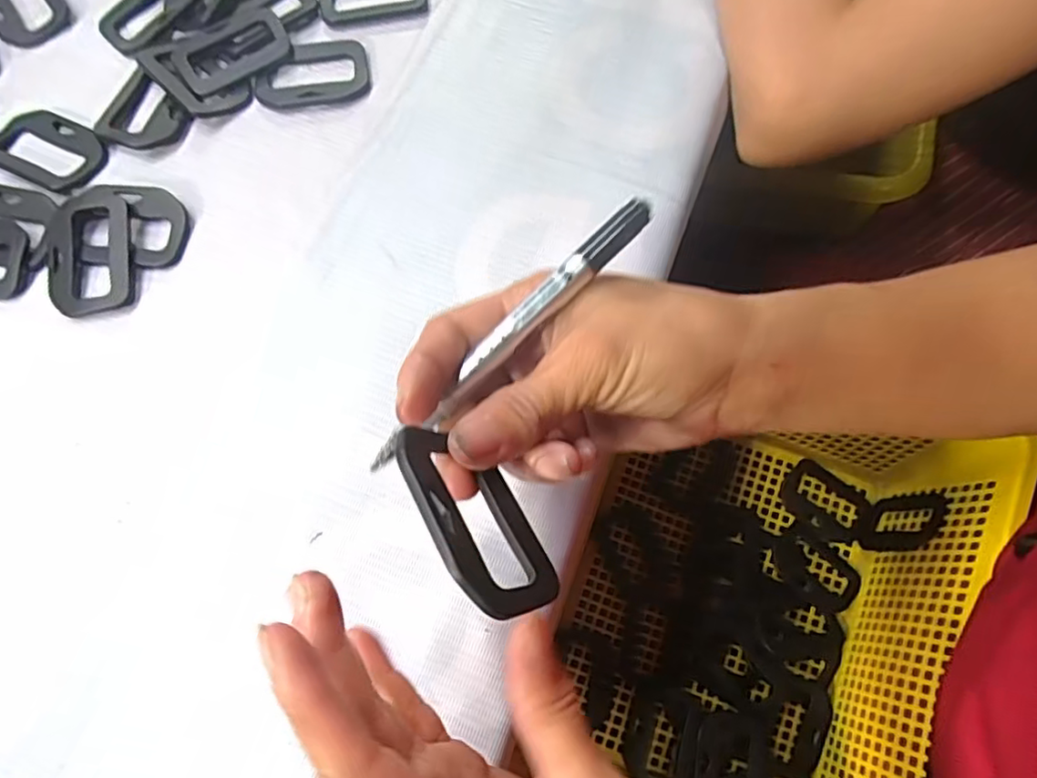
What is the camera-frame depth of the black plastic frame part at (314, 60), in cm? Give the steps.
Edge pixels: (255, 82), (371, 70)
True size across the view ≈ 6.4 cm
Size in pixels = sqrt((371 - 255)^2 + (82 - 70)^2) = 117 px
Focal length ≈ 610 px
Distance = focal length * true size / size in pixels = 610 * 6.4 / 117 = 33.4 cm
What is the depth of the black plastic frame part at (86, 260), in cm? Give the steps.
Edge pixels: (92, 188), (91, 317)
True size across the view ≈ 6.3 cm
Size in pixels = sqrt((92 - 91)^2 + (317 - 188)^2) = 129 px
Distance = focal length * true size / size in pixels = 610 * 6.3 / 129 = 29.8 cm
